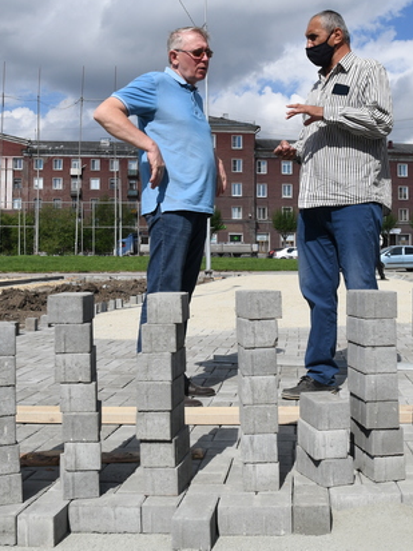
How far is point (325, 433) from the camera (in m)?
2.320
